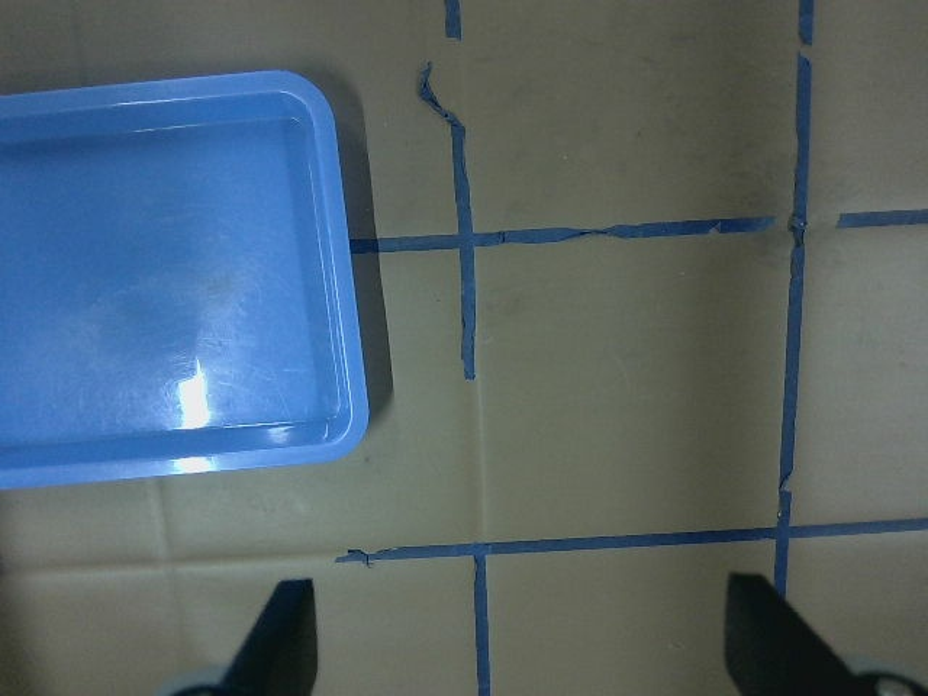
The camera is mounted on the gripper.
* **the shallow blue plastic tray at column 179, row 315 horizontal side vs hand:** left
* **tool-frame up/down offset to the shallow blue plastic tray (cm; positive means up):** 4
* **the shallow blue plastic tray observed depth (cm):** 49
